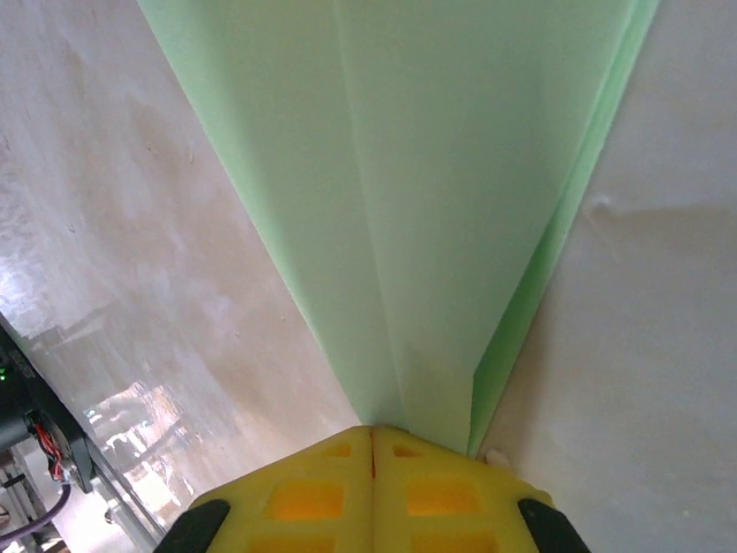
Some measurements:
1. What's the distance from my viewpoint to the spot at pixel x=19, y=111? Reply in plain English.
The spot at pixel x=19, y=111 sits 16.8 centimeters from the camera.
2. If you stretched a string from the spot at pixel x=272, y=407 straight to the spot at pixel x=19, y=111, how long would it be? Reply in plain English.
A straight line from the spot at pixel x=272, y=407 to the spot at pixel x=19, y=111 would be 15.1 centimeters long.
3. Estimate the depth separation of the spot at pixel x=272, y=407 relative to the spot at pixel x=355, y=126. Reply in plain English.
The depth of the spot at pixel x=272, y=407 exceeds that of the spot at pixel x=355, y=126 by 4.8 centimeters.
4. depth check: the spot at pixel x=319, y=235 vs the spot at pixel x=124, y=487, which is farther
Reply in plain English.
Of the spot at pixel x=319, y=235 and the spot at pixel x=124, y=487, the one with the larger depth is the spot at pixel x=124, y=487.
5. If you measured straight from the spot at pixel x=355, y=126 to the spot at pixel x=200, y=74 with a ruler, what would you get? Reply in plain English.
The segment joining the spot at pixel x=355, y=126 and the spot at pixel x=200, y=74 has a length of 4.0 centimeters.
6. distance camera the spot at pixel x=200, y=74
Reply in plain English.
Relative to the camera, the spot at pixel x=200, y=74 sits at a depth of 8.9 centimeters.
